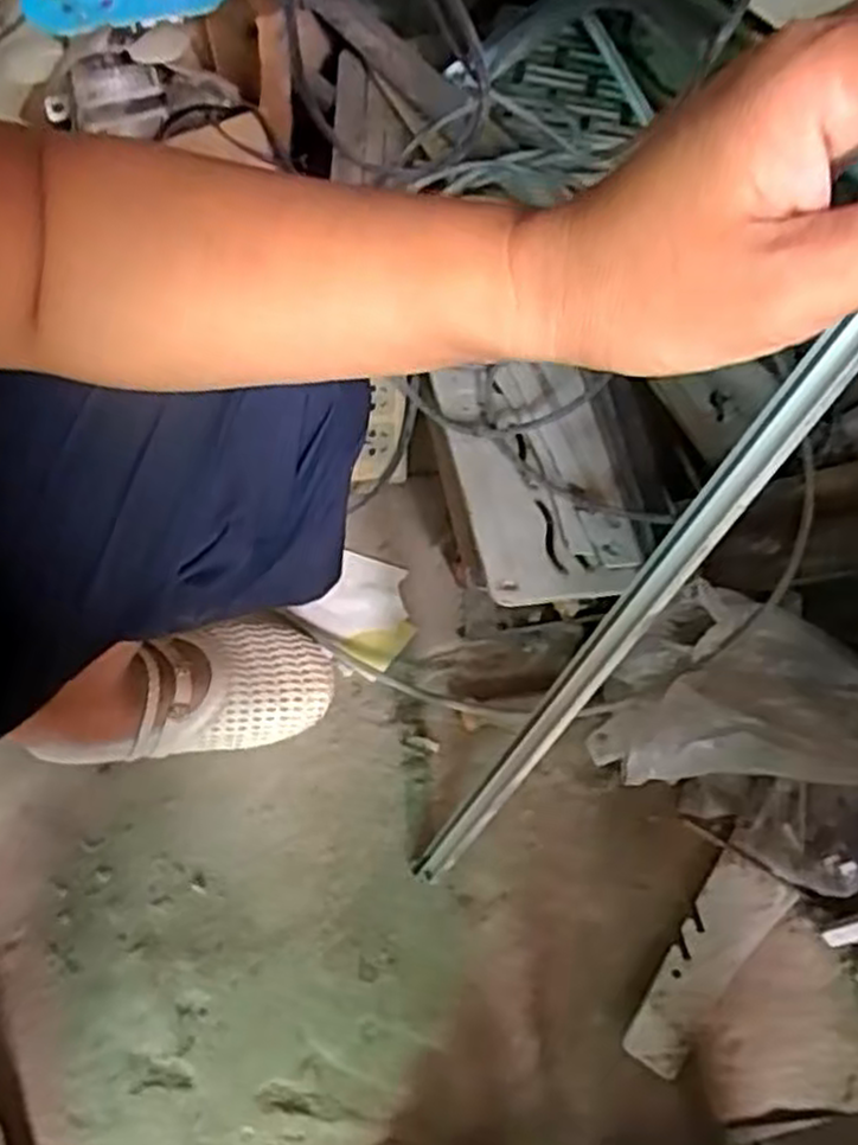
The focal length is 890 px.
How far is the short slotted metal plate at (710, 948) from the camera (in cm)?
60.3
